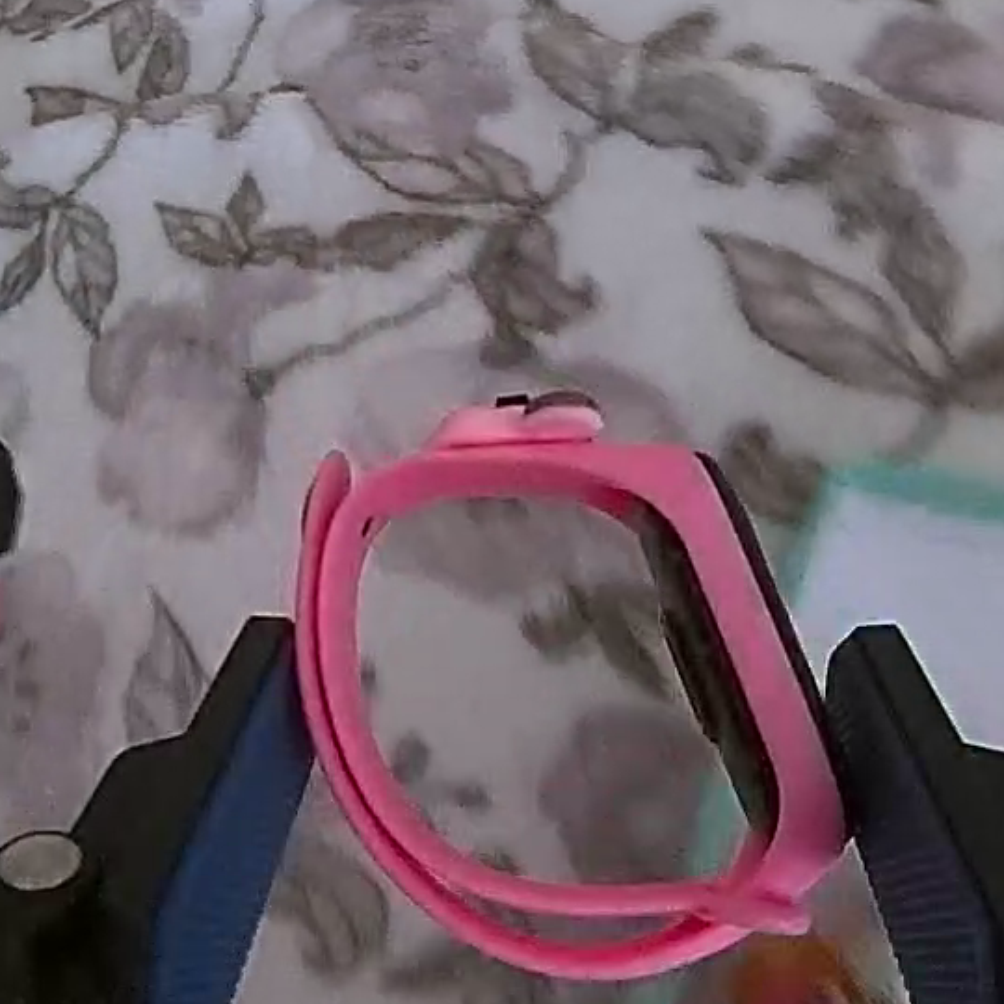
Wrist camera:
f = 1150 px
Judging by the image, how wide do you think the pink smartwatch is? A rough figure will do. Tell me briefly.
Somewhere near 0.05 meters.
